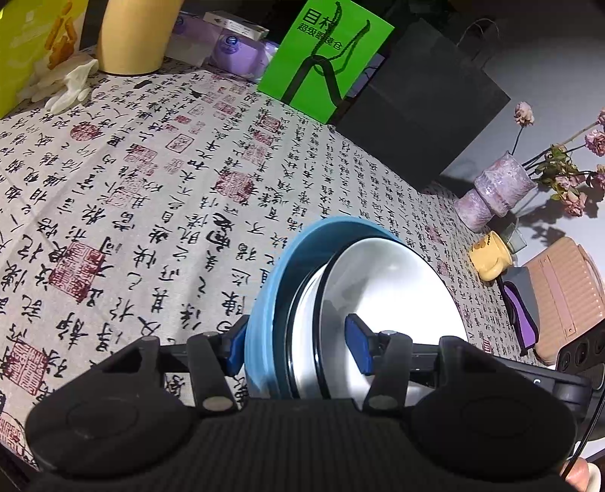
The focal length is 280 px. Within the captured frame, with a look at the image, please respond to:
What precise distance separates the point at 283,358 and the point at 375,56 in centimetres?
60.9

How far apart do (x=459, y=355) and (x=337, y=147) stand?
524 millimetres

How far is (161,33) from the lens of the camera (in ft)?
1.100

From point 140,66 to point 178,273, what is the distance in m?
0.407

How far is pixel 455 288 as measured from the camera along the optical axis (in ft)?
1.534

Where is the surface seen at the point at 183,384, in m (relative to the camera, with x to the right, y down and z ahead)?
(-0.087, 0.098, 0.181)

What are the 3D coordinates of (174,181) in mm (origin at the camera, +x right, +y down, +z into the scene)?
(-141, -79, 287)

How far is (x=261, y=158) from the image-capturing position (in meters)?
0.391

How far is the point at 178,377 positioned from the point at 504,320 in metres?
0.673

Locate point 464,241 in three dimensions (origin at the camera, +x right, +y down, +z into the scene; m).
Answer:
(0.416, -0.028, 0.638)

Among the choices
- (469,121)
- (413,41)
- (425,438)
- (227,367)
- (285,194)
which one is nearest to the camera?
(425,438)

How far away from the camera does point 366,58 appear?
0.466 metres

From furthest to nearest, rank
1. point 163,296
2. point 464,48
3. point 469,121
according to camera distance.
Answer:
1. point 464,48
2. point 469,121
3. point 163,296

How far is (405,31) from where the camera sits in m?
0.415

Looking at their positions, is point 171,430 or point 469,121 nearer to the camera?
point 171,430

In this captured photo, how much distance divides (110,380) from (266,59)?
63.5cm

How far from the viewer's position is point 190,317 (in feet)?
0.703

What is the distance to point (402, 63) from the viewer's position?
46.1 centimetres

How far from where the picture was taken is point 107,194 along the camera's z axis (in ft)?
0.763

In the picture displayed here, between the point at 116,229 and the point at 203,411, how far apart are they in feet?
0.738

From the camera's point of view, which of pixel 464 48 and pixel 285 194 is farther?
pixel 464 48

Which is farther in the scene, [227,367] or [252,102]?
[252,102]

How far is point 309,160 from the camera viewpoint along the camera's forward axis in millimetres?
455
